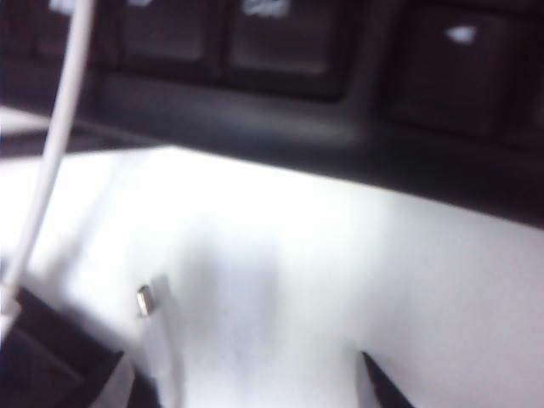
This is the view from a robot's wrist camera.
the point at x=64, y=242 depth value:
11 centimeters
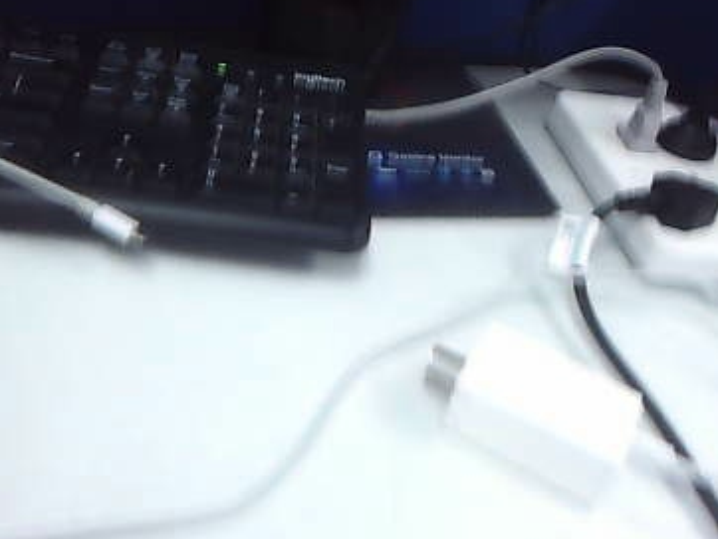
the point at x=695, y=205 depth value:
48 centimeters
